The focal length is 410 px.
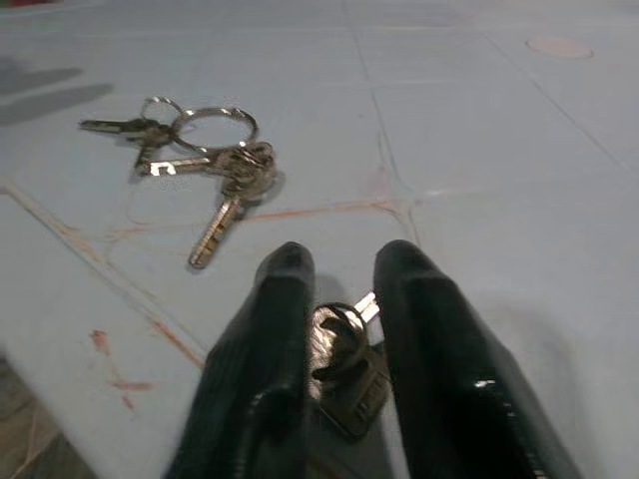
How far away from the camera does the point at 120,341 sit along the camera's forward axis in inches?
4.43

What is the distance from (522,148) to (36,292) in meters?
0.20

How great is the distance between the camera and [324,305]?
0.12m

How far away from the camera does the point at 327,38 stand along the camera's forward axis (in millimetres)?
299

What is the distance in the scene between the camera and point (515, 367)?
0.214 feet

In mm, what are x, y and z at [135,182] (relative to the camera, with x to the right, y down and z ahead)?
(-74, -21, 164)

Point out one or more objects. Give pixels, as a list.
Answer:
- ring (347,351)

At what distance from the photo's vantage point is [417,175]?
174 mm

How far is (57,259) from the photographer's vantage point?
134 mm

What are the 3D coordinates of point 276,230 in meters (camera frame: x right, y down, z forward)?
(-0.015, -0.001, 0.147)

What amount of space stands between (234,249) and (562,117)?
190 millimetres

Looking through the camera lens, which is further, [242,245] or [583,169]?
[583,169]

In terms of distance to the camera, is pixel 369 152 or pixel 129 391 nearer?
pixel 129 391

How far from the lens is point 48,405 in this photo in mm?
101

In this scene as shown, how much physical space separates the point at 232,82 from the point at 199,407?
20.7cm

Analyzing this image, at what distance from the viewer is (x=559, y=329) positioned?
0.385 feet

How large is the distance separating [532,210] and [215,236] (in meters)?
0.12

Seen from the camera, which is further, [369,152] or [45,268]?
[369,152]
